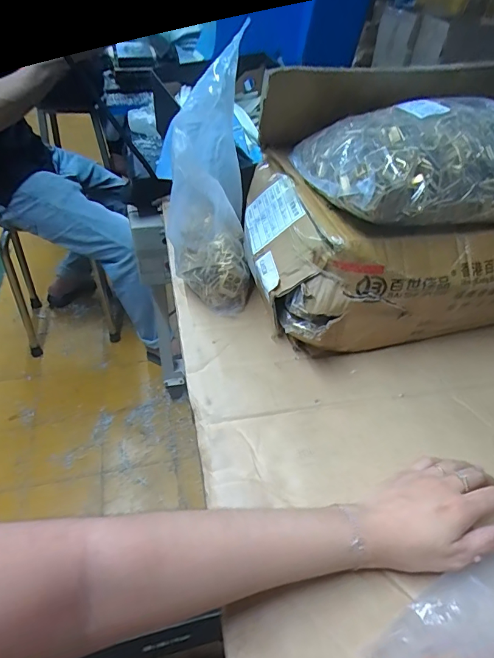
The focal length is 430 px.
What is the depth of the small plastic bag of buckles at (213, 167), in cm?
53.9
